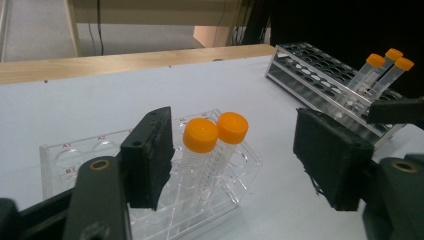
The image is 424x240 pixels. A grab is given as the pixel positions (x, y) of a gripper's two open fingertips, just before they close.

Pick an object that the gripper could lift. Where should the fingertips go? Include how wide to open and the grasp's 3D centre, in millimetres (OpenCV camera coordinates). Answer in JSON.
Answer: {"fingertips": [[157, 180], [252, 141]], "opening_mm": 81, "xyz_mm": [0, 27, 154]}

